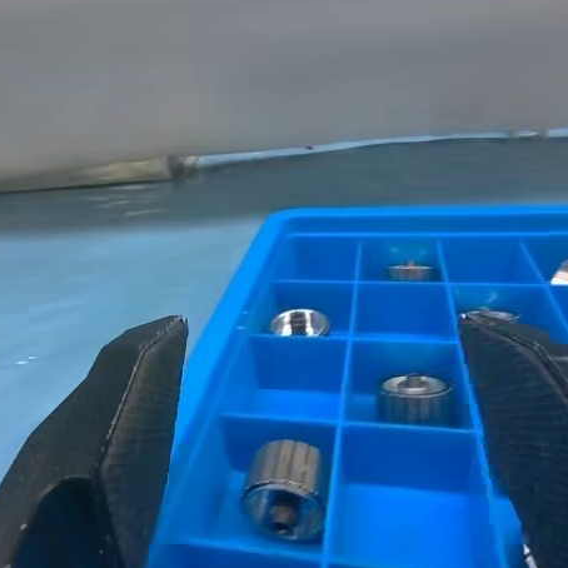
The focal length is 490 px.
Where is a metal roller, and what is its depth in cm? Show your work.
Pixel: (282, 497)
Endpoints: (278, 538), (291, 440)
Apparent size = sqrt((291 - 278)^2 + (538 - 440)^2) = 99 px
Actual size ≈ 3.7 cm
Depth = focal length * actual size / apparent size = 490 * 3.7 / 99 = 18.3 cm
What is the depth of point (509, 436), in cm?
8.1
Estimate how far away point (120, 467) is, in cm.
6.6
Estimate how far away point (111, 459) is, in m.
0.064
